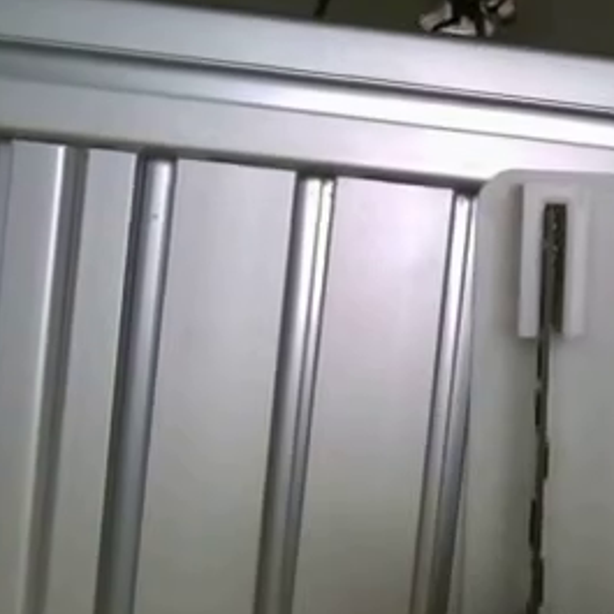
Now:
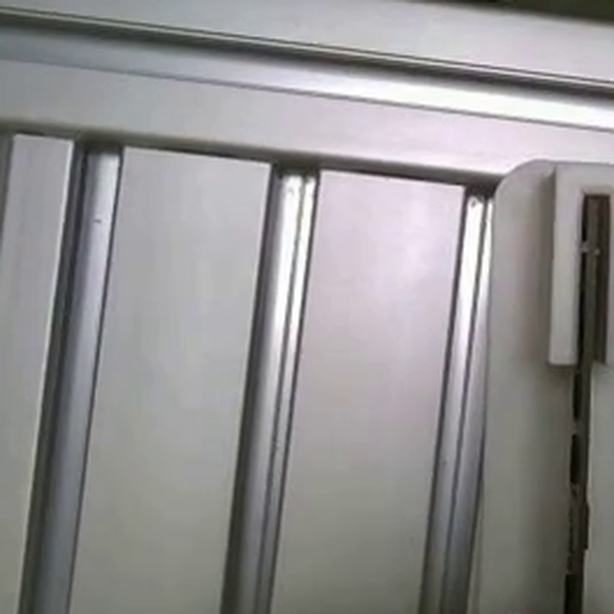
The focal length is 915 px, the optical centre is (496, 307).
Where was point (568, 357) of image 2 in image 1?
[532, 332]
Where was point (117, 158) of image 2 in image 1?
[170, 166]
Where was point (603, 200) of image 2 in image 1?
[561, 208]
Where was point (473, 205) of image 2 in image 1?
[461, 201]
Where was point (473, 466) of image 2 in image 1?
[461, 415]
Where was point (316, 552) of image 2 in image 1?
[336, 483]
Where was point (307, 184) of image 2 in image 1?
[325, 186]
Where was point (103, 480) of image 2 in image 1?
[166, 426]
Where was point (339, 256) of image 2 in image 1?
[352, 246]
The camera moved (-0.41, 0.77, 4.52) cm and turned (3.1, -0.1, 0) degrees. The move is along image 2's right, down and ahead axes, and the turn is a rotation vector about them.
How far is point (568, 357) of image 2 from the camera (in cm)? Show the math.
In image 1: (532, 332)
Lens distortion: small
Corrected for the turn = (532, 332) rotated by (-3.1, 0.1, 0) degrees = (534, 382)
Shift in x = 534 - 568 = -34 px
Pixels from centre = 534 - 496 = 38 px
Depth = (focal length · move right - pixels from centre · move ahead) / shift = (915 · (-0.41) - 38 · 4.52) / (-34) = (-375.15 - 171.76) / (-34) = -546.91 / (-34) = 16.1 cm
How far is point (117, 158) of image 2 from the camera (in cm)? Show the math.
In image 1: (170, 166)
Lens distortion: small
Corrected for the turn = (170, 166) rotated by (-3.1, 0.1, 0) degrees = (174, 216)
Shift in y = 216 - 158 = 58 px
Pixels from centre = 216 - 307 = -91 px
Depth = (focal length · move down - pixels from centre · move ahead) / shift = (915 · 0.77 - (-91) · 4.52) / 58 = (704.55 - (-411.32)) / 58 = 1115.87 / 58 = 19.2 cm
